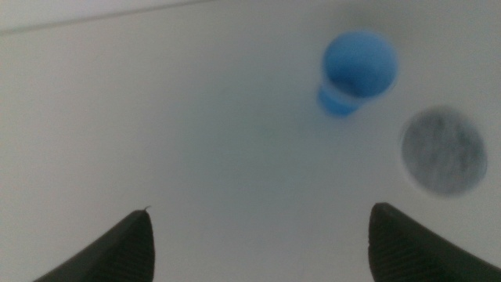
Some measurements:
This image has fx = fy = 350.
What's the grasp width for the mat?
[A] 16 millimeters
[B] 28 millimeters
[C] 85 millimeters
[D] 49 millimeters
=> [C]
